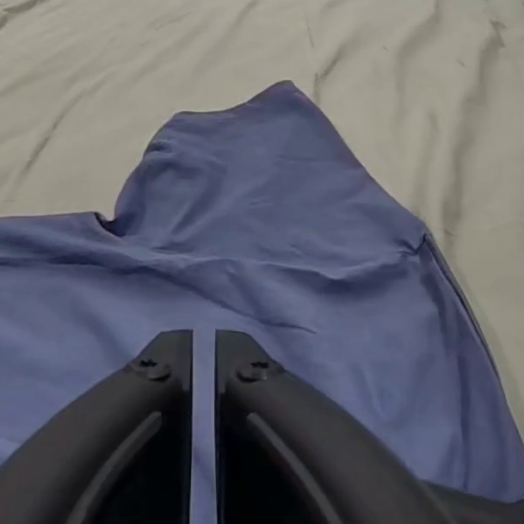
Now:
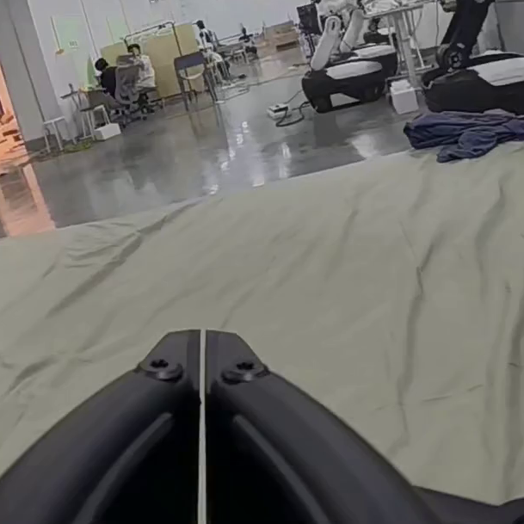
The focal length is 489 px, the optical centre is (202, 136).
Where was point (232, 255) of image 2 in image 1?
[98, 37]
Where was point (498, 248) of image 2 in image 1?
[426, 68]
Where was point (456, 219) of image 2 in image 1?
[377, 27]
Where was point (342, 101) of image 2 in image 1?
out of view
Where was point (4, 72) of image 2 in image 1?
out of view
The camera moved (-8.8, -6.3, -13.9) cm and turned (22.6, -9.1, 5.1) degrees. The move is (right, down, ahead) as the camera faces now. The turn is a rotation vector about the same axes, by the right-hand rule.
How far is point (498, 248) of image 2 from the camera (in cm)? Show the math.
Match in image 1: (426, 68)
Lens distortion: too large to triangulate
Depth ≈ 55.4 cm
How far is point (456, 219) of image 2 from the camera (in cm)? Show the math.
Match in image 1: (377, 27)
Lens distortion: too large to triangulate
Depth ≈ 67.3 cm
